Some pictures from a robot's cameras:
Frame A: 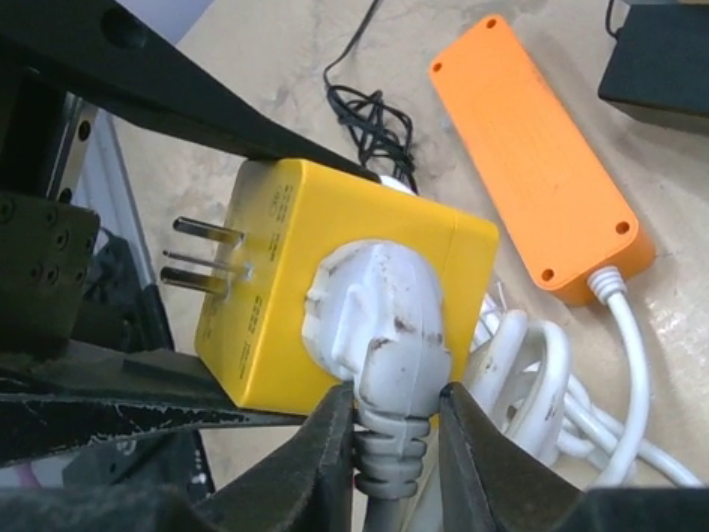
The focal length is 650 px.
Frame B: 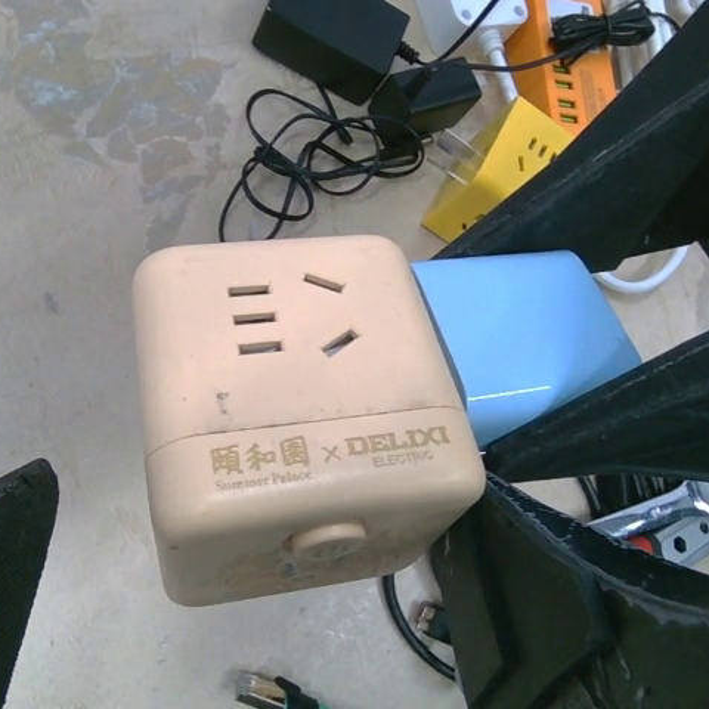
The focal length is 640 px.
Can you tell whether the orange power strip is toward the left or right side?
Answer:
right
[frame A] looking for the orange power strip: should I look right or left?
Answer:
right
